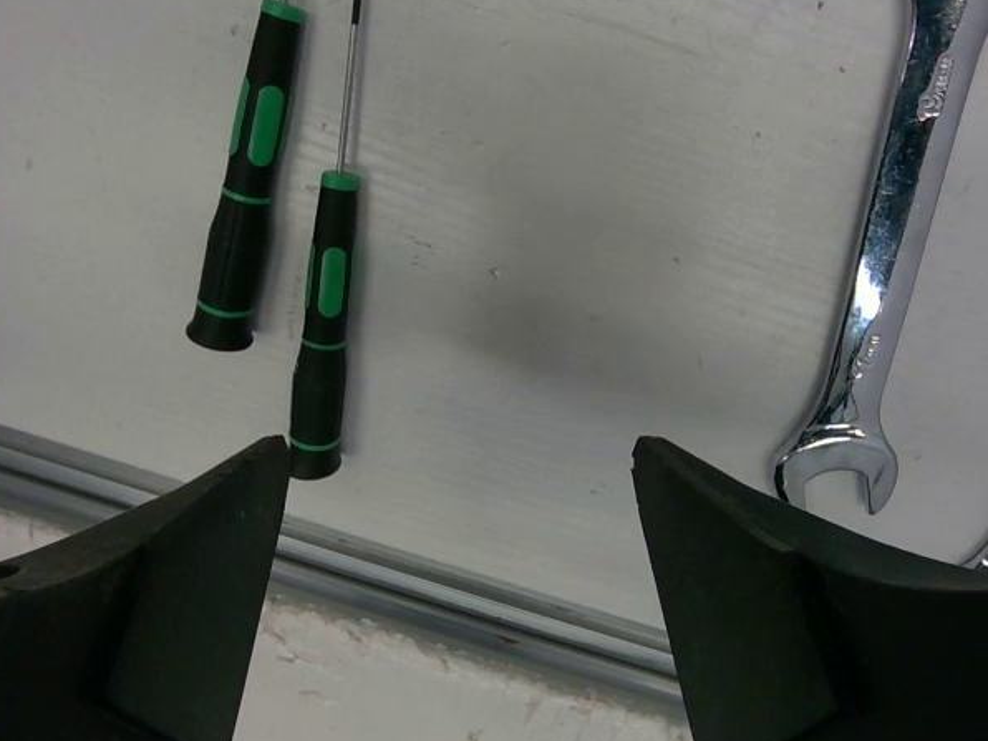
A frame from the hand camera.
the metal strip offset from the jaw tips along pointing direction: 56 mm
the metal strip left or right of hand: left
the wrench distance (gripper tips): 118 mm
